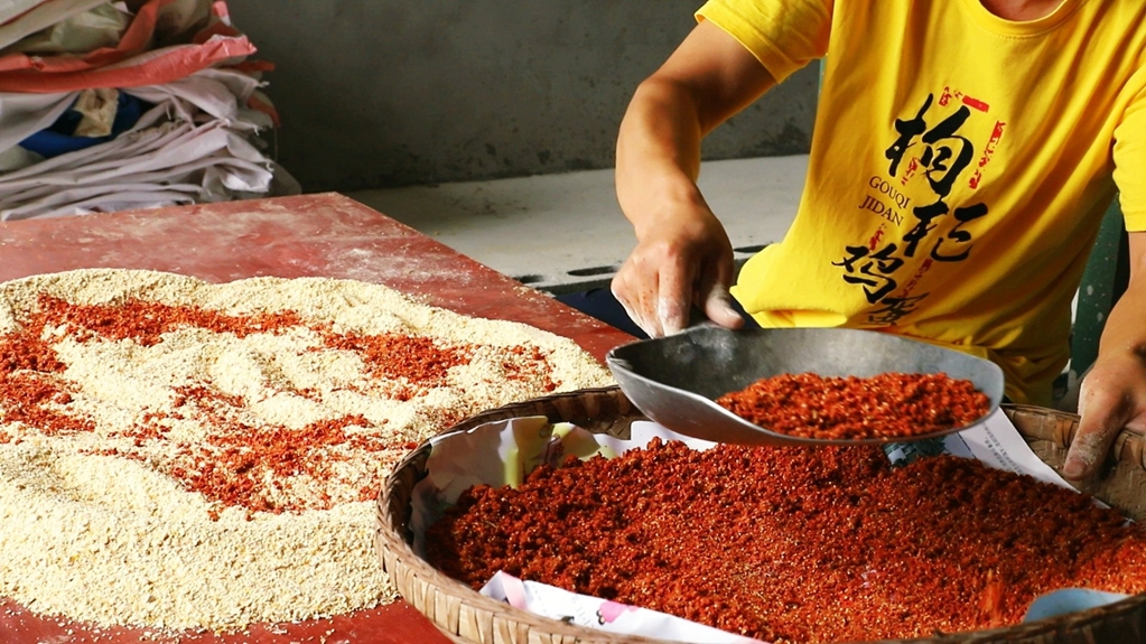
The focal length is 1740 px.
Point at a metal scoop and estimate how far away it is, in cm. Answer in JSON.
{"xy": [774, 353], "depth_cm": 145.0}
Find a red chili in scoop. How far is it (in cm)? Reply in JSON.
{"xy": [858, 406], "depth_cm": 134.3}
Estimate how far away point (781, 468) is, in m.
1.443
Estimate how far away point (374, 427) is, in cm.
160.4
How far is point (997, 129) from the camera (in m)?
1.736
